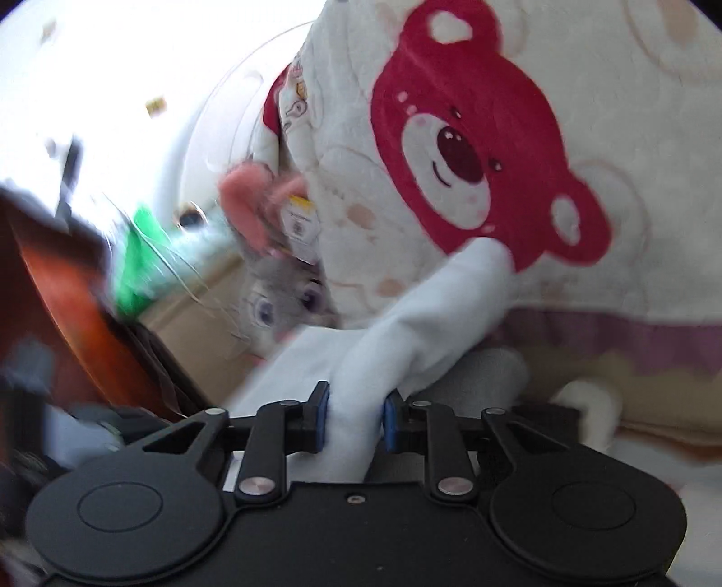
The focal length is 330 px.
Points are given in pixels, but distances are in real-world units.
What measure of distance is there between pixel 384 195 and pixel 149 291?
503 mm

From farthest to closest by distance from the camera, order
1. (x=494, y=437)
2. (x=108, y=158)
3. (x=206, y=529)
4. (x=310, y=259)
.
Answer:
(x=108, y=158)
(x=310, y=259)
(x=494, y=437)
(x=206, y=529)

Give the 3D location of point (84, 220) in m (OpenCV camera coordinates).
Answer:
(-0.597, -0.211, 0.547)

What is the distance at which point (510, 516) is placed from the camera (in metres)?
0.047

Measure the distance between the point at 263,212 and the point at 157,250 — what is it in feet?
0.994

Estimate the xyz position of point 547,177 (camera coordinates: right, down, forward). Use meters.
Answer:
(0.137, -0.100, 0.203)

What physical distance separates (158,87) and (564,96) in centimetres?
130.3

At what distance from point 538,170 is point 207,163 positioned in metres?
0.975

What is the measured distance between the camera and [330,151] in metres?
0.381

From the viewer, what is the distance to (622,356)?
23.3 cm

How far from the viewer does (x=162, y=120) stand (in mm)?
890

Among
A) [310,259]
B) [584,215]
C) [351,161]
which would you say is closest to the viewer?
[584,215]

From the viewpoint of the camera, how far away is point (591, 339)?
0.254 metres

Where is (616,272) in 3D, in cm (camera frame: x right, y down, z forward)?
(19.4, -3.3, 19.9)

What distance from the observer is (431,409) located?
94 millimetres

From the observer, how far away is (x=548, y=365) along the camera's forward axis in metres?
0.315

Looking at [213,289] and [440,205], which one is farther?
[213,289]

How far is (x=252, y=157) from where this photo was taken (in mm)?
521

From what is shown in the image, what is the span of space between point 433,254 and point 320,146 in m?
0.201

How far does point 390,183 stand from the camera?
34.1cm

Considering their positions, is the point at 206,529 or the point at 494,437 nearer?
the point at 206,529

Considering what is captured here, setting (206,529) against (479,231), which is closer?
(206,529)

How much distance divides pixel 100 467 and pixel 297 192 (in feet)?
1.401
